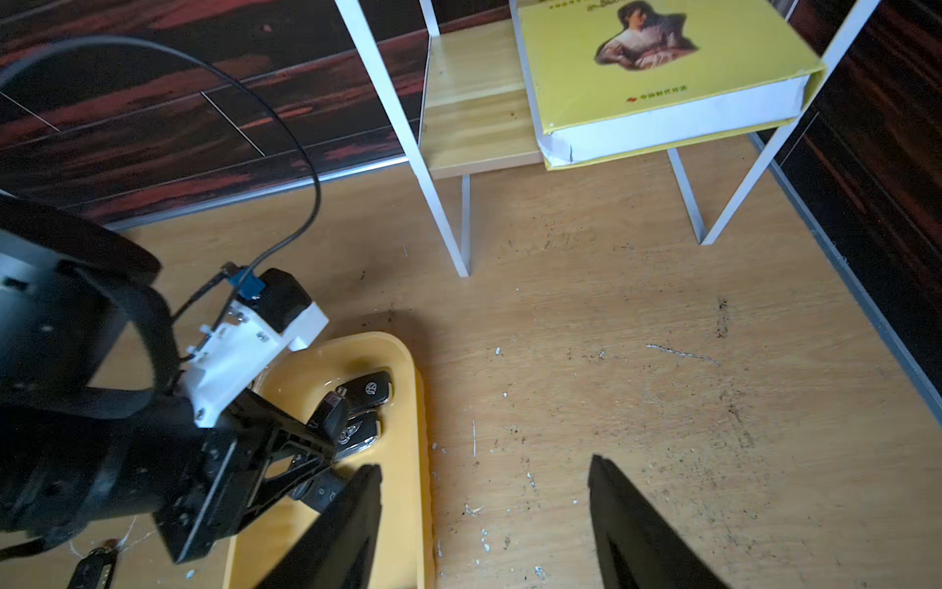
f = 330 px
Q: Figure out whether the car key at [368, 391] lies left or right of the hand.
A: left
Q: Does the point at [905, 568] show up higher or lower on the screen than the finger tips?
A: lower
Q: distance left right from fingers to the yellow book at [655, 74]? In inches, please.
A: right: 4.7 in
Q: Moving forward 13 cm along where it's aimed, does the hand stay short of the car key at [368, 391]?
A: yes
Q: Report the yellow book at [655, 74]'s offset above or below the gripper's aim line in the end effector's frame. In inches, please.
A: up: 4.4 in
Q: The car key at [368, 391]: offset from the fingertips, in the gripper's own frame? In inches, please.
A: left: 4.7 in, down: 6.3 in and forward: 8.2 in
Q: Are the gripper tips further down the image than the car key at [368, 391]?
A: yes
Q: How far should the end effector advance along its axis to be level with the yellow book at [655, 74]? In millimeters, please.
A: approximately 200 mm
